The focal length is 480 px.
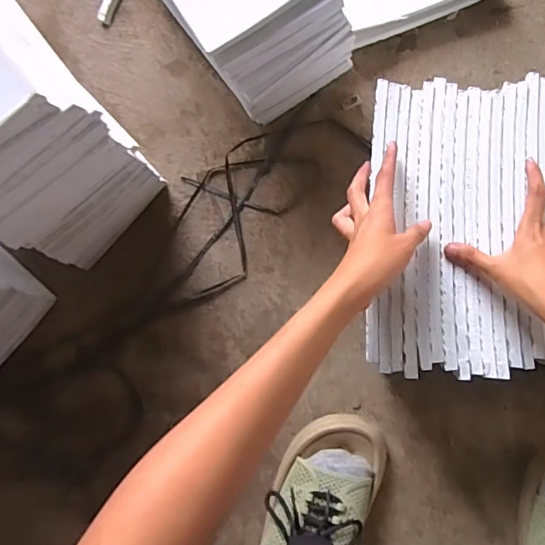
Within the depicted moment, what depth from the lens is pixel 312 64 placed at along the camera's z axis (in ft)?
1.655

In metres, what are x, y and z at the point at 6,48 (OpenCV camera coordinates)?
(-0.185, -0.166, 0.377)

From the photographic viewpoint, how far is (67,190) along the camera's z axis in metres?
0.486

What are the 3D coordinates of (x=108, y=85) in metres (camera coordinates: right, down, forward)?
(-0.199, -0.243, 0.642)

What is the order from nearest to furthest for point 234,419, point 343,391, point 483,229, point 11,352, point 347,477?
point 234,419
point 483,229
point 347,477
point 343,391
point 11,352

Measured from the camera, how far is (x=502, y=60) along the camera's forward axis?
53.6 cm

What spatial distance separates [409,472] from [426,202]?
0.309m

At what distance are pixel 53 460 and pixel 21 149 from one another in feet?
1.260

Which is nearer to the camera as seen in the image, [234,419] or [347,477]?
[234,419]

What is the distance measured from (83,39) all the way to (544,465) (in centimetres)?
76.2

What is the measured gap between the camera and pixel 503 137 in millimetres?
409

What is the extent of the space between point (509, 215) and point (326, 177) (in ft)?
0.778

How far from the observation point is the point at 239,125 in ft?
1.980

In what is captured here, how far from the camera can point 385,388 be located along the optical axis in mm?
545

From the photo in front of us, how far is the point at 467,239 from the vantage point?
411 millimetres

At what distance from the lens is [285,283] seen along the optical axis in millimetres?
587

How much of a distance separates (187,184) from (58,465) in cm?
35.2

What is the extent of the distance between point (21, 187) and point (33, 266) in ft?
0.656

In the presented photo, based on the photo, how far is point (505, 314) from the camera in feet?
1.304

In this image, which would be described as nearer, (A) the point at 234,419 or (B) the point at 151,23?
(A) the point at 234,419

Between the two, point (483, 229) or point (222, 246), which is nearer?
point (483, 229)

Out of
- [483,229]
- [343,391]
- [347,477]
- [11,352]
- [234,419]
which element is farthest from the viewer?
[11,352]

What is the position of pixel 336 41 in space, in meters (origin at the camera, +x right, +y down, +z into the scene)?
(0.070, -0.250, 0.483)
